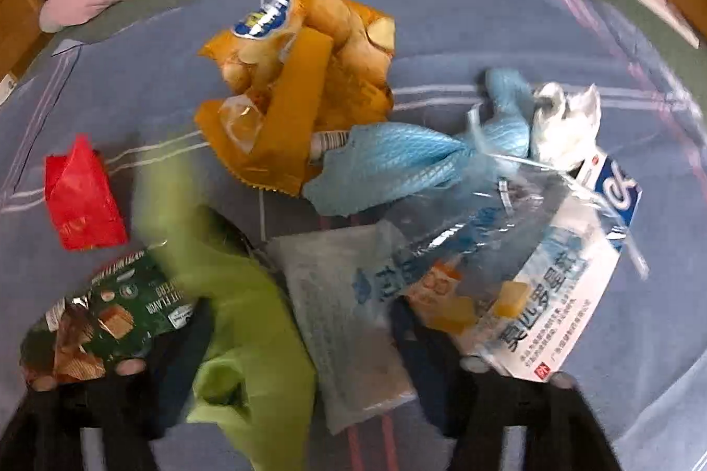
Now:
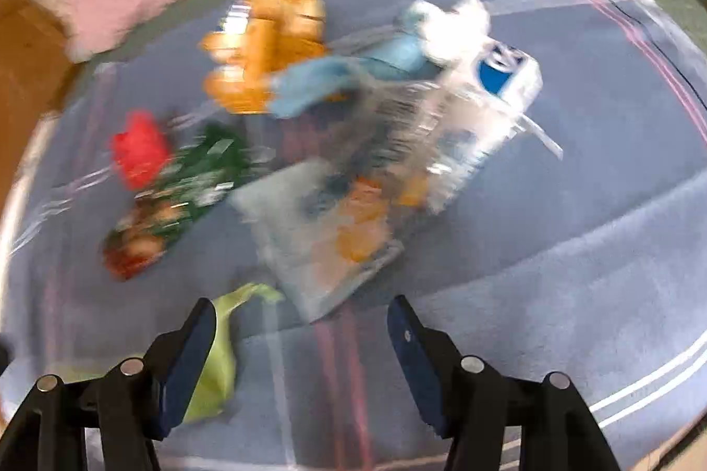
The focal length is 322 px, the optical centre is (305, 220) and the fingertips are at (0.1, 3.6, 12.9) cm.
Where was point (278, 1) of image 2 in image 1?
[339, 7]
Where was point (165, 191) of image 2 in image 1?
[108, 293]
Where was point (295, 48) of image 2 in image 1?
[350, 91]
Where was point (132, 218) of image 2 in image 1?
[63, 320]
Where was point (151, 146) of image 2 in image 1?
[93, 192]
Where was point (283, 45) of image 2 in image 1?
[334, 82]
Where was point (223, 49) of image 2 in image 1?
[234, 64]
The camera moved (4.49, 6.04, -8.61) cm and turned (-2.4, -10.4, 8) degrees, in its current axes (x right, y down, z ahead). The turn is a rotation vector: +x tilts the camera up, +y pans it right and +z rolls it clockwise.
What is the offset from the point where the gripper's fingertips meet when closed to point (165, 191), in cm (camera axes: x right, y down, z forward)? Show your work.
Match in image 1: (108, 293)
Lens distortion: too large to triangulate
Depth by eye: about 21.9 cm
Right of the camera: about -10.2 cm
Down from the camera: about -2.1 cm
Offset = (right, down, depth) - fingertips = (-10.2, -2.1, 21.9) - (0.1, 3.6, 12.9) = (-10.3, -5.7, 9.0) cm
Would closing now pinch that exact spot? no
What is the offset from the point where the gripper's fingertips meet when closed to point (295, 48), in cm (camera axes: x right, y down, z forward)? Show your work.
Match in image 1: (350, 91)
Lens distortion: large, but it has little effect on this depth
Without the rotation = (350, 91) rotated by (2.4, 10.4, -8) degrees = (392, 60)
Shift in x = 392 - 295 = 97 px
Pixels from centre = 392 - 305 = 87 px
Depth = (focal length * move right - pixels from centre * move ahead) / shift = (322 * 4.49 - 87 * (-8.61)) / 97 = (1445.78 - (-749.07)) / 97 = 2194.85 / 97 = 22.6 cm
Right of the camera: about -0.8 cm
Down from the camera: about -13.5 cm
Offset = (right, down, depth) - fingertips = (-0.8, -13.5, 22.6) - (0.1, 3.6, 12.9) = (-0.9, -17.1, 9.7) cm
Would closing now pinch that exact spot? no
